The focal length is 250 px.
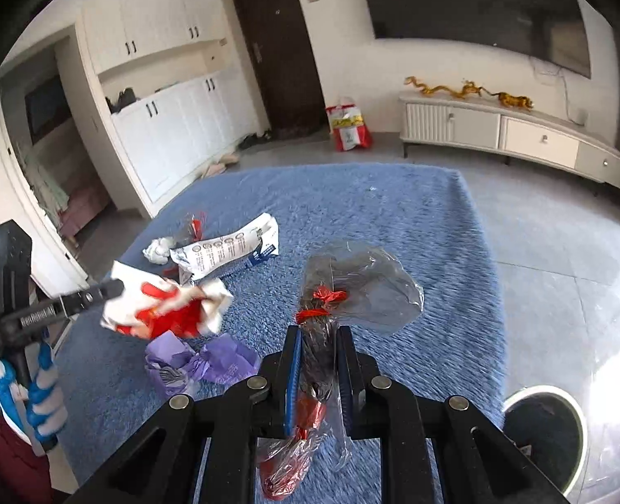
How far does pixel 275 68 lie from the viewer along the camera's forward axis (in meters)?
2.19

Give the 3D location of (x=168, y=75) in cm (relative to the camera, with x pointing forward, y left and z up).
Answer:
(175.1, 138.3, 174.9)

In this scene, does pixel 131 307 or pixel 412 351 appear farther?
pixel 131 307

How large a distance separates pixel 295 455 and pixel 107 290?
209mm

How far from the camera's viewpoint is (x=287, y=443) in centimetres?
8.6

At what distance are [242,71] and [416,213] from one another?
2.79 metres

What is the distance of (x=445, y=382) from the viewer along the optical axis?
143 mm

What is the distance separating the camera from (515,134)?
100.8 centimetres

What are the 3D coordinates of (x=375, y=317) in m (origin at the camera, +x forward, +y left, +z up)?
(0.113, -0.030, -0.030)

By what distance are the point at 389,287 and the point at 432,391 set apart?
3.69 inches

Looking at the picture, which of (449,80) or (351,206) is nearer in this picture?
(351,206)

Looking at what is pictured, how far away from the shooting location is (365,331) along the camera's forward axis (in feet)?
0.63

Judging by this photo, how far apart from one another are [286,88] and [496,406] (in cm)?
291.2

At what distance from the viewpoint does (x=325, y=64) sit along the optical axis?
4.929ft

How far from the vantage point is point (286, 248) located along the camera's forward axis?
29.4 cm

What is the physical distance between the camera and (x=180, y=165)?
6.447 ft

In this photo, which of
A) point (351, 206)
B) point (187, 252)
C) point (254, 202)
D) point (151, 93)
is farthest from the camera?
point (151, 93)

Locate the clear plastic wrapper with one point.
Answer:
(354,284)
